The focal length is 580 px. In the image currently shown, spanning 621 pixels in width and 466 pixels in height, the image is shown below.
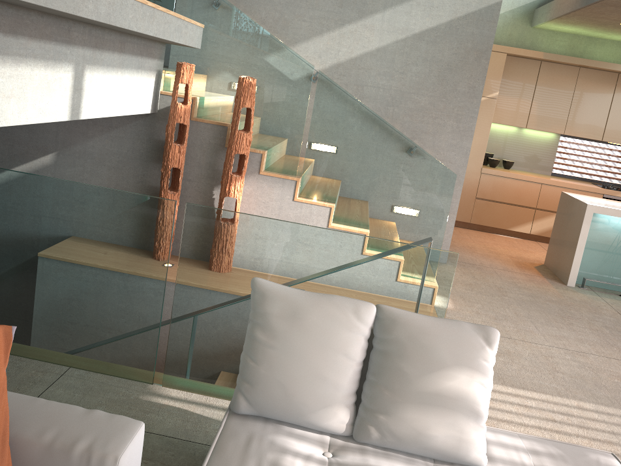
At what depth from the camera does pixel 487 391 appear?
2.15m

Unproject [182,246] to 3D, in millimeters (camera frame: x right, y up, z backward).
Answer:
(-630, -65, -2857)

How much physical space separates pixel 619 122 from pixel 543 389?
560 centimetres

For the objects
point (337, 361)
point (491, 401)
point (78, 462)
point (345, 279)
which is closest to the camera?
point (78, 462)

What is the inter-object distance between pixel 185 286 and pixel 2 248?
97 centimetres

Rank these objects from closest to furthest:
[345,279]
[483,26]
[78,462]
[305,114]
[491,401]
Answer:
1. [78,462]
2. [345,279]
3. [491,401]
4. [305,114]
5. [483,26]

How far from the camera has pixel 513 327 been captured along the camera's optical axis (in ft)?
15.5

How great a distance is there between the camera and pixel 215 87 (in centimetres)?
475

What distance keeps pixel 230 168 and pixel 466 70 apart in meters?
2.78

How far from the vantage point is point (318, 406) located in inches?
84.8

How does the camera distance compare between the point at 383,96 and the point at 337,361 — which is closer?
the point at 337,361

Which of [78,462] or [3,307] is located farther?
[3,307]

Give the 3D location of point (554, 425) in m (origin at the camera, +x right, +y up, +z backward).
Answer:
(1.37, -1.07, -3.36)

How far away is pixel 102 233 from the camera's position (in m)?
2.88

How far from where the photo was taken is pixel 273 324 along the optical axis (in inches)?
85.0

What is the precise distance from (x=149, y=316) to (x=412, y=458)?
58.3 inches

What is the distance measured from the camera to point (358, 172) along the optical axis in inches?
189

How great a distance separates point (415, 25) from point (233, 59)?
6.95 ft

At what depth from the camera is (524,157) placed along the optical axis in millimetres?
8524

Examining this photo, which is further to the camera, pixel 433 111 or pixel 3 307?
pixel 433 111

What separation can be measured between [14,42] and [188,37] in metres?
1.76

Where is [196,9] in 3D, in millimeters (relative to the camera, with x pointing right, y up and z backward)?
(-940, 1841, -4613)

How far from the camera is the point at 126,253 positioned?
289 cm
